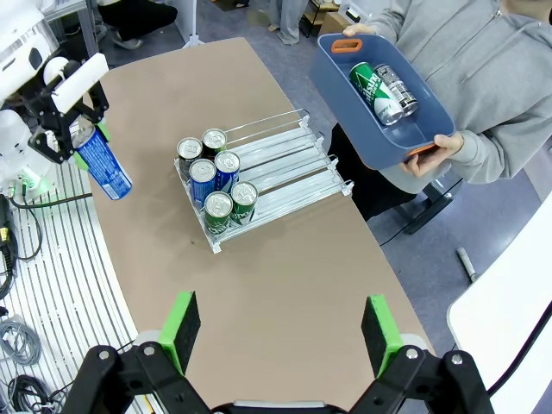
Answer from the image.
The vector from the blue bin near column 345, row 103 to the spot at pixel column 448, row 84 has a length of 25cm.
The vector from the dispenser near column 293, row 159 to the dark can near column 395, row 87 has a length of 32cm.
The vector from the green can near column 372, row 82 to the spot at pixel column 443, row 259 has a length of 167cm.
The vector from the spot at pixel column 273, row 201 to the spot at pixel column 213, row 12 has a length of 240cm.
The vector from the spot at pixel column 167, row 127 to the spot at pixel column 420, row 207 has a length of 168cm.
